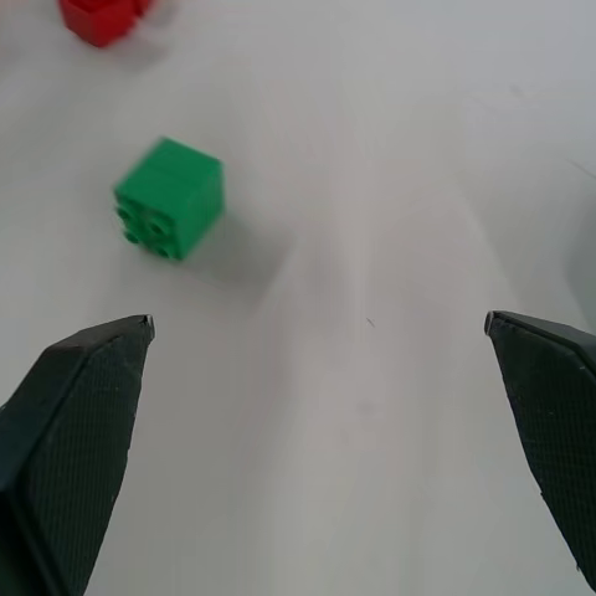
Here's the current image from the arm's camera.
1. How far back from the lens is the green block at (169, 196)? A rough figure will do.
Estimated at 19 cm.
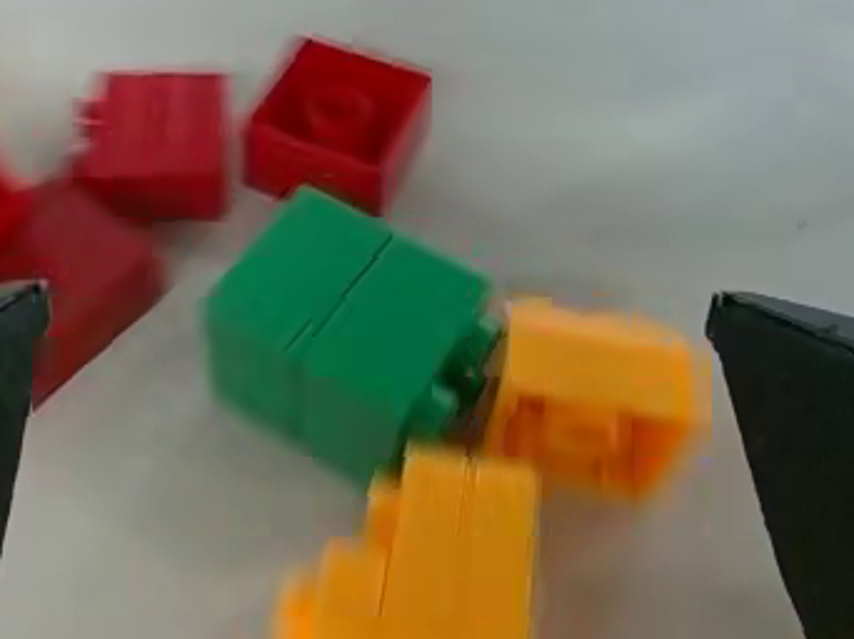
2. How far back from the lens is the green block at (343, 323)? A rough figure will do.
Estimated at 16 cm.
